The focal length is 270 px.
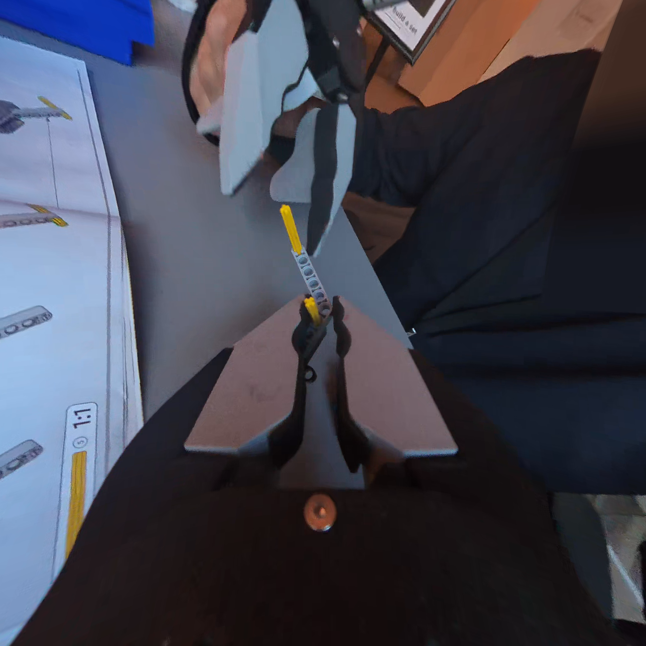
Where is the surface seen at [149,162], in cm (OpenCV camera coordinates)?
(-14.3, -13.2, 22.3)

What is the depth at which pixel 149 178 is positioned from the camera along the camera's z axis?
0.703 feet

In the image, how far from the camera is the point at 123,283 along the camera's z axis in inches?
5.72

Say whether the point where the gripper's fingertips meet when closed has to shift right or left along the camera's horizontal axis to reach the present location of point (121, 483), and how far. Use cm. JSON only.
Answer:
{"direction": "left", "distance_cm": 4.3}

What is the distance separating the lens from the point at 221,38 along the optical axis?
158 millimetres

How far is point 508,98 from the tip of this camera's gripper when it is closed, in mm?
317

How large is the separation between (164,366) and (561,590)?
16.5 centimetres

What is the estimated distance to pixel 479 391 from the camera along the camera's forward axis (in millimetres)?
266

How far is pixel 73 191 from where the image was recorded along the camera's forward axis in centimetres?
17.4

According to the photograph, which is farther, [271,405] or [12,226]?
[12,226]

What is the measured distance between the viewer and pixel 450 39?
384.4 centimetres

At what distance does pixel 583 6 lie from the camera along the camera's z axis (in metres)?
2.339

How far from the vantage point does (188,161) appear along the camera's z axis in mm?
246

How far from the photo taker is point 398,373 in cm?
8.5

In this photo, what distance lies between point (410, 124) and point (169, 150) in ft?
0.967

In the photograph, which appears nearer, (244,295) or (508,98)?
(244,295)

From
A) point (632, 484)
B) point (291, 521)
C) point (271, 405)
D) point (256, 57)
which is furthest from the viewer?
point (632, 484)

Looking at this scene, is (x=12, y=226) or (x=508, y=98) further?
(x=508, y=98)

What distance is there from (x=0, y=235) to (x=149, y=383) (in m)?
0.093

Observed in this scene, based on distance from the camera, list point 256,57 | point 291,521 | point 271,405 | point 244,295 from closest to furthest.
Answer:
point 291,521 < point 271,405 < point 256,57 < point 244,295

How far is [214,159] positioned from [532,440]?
1.311 feet

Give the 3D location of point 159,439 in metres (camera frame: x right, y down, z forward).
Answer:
(-0.040, 0.028, 0.066)

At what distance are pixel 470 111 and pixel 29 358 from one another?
0.439m

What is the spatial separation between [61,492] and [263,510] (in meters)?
0.113

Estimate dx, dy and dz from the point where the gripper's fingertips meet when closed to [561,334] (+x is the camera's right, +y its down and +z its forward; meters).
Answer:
(0.201, 0.025, 0.076)

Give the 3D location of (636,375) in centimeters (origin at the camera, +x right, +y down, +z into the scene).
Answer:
(23.1, 3.9, 20.0)

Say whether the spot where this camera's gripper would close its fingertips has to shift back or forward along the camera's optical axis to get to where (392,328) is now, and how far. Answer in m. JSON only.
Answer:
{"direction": "forward", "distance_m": 0.111}
